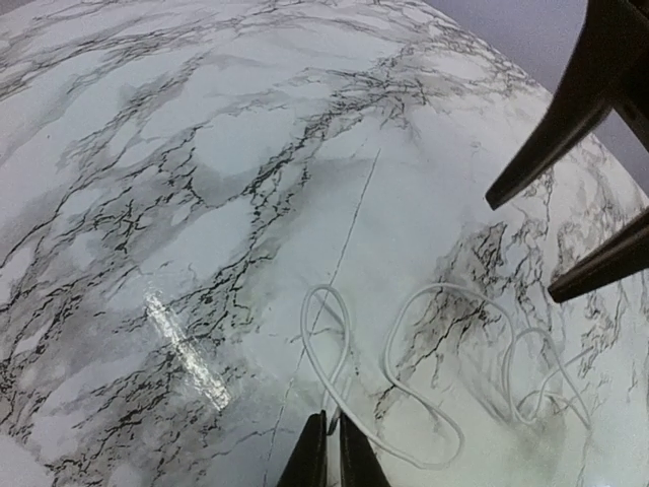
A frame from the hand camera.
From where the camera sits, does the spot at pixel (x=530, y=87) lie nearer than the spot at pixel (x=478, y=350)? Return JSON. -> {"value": false}
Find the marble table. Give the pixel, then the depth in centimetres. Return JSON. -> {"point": [203, 152], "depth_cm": 15.7}
